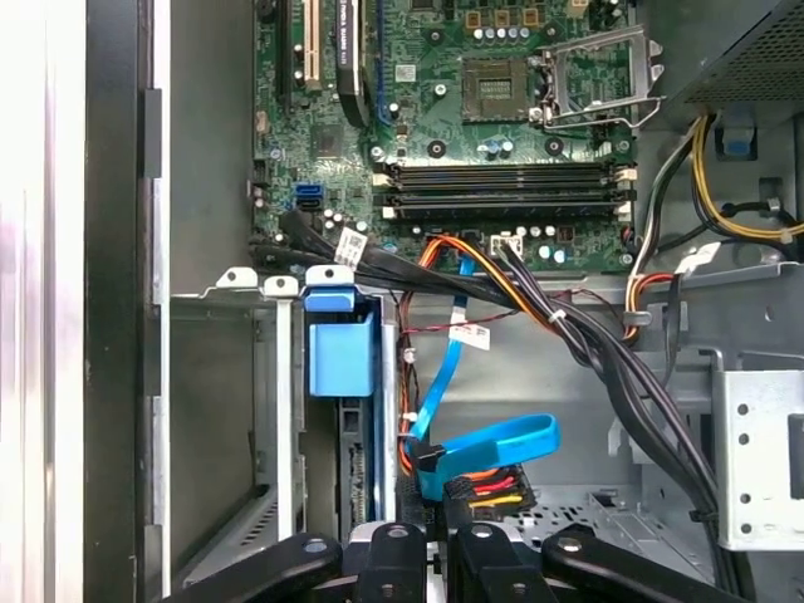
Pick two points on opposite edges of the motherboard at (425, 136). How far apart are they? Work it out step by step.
Physical size ≈ 24.3 cm
Opposite edges: (255, 136), (632, 136)
Apparent size = 632 - 255 = 377 px
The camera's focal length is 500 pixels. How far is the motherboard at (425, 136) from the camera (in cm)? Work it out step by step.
Distance from the camera = focal length · physical size / apparent size = 500 · 24.3 / 377 = 32.2 cm
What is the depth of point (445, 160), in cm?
32.1
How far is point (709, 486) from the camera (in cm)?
19.7
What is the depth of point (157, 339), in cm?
17.4
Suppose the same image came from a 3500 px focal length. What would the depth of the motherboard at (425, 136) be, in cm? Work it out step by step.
Distance from the camera = focal length · physical size / apparent size = 3500 · 24.3 / 377 = 225.6 cm
